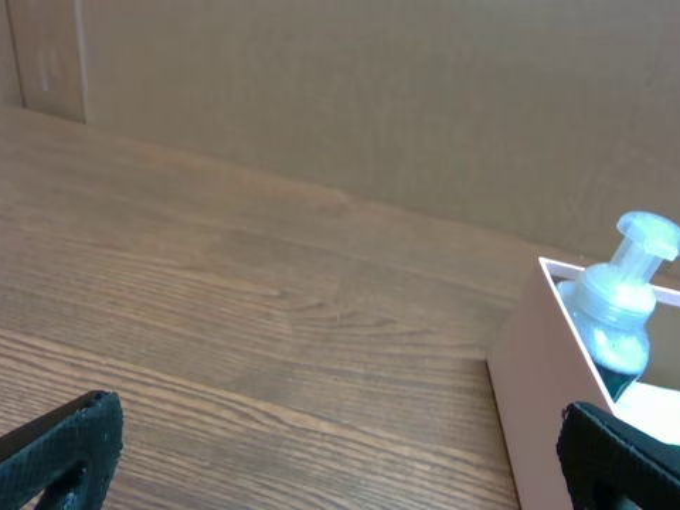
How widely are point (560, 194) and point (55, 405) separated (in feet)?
1.842

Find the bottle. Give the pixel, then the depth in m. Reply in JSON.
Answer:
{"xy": [622, 289], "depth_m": 0.257}

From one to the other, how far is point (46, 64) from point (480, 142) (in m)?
0.567

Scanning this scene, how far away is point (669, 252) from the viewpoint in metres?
0.239

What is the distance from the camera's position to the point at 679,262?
0.594 metres

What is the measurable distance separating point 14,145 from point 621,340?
0.639 metres

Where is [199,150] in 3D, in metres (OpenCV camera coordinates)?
(-0.189, -0.140, 0.617)

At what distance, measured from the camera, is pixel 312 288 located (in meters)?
0.420

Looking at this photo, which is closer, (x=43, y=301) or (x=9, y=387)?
(x=9, y=387)

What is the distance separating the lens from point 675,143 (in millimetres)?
524

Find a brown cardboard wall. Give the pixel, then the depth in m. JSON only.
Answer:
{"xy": [378, 98], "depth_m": 0.547}

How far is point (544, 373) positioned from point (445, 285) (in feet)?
0.645

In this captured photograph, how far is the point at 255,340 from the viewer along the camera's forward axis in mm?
350

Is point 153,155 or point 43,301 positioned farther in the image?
point 153,155

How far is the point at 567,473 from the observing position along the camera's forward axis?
0.092 metres

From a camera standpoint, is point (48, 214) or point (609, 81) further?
point (609, 81)

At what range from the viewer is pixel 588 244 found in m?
0.601

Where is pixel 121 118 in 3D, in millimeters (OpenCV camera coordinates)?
(-293, -183, 613)

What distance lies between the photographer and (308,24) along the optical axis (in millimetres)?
518
